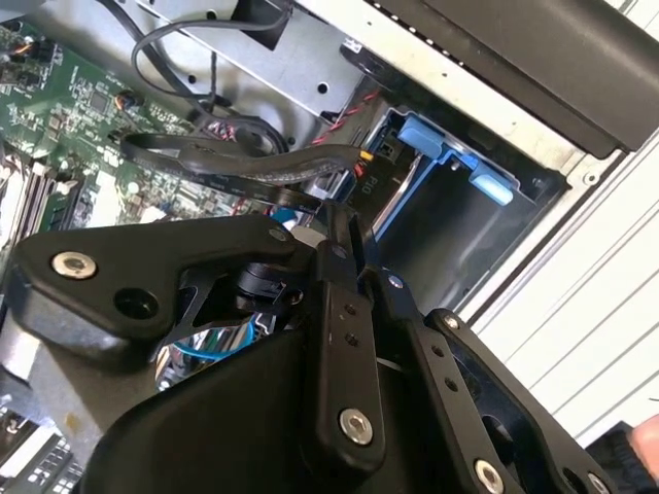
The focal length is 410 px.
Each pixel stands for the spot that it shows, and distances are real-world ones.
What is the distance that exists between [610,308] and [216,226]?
0.356m

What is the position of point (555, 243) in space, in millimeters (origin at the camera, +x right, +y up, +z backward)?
(180, 2, -320)

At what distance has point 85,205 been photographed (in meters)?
0.321

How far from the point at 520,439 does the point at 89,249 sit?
0.100m

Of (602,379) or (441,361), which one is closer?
(441,361)

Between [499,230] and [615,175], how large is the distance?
0.188m

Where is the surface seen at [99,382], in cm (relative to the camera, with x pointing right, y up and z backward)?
(-3.7, -2.2, -6.6)

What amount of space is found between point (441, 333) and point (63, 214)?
32.1 cm

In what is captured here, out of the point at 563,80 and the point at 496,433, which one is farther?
the point at 563,80

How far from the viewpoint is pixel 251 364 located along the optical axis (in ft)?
0.253

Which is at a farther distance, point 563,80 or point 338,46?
point 338,46

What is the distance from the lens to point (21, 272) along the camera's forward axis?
0.213 ft

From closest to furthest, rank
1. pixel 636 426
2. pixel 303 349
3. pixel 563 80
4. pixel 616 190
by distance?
pixel 303 349 → pixel 563 80 → pixel 616 190 → pixel 636 426

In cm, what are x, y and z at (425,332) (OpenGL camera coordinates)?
(2.4, -2.2, -10.1)

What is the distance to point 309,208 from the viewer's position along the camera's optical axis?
161 mm

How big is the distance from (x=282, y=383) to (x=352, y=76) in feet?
0.523

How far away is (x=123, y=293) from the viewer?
0.236ft

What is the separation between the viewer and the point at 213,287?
0.106 m

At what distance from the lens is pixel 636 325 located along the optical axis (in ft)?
1.117

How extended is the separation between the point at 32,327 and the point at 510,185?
0.149 metres

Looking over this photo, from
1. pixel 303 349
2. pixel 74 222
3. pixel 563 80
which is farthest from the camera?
pixel 74 222

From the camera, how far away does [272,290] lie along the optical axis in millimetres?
111

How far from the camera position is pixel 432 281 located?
0.209m
